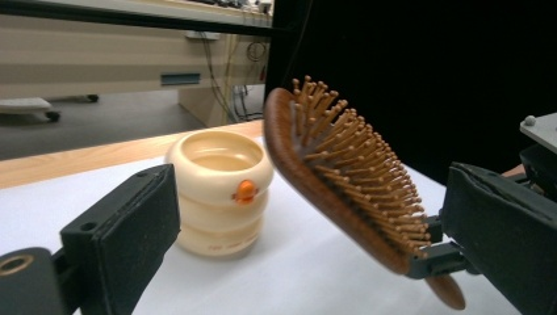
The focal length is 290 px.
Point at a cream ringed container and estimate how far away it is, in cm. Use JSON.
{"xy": [221, 190], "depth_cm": 23.3}
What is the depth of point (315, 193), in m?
0.126
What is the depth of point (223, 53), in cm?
153.0
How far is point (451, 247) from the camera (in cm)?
19.1
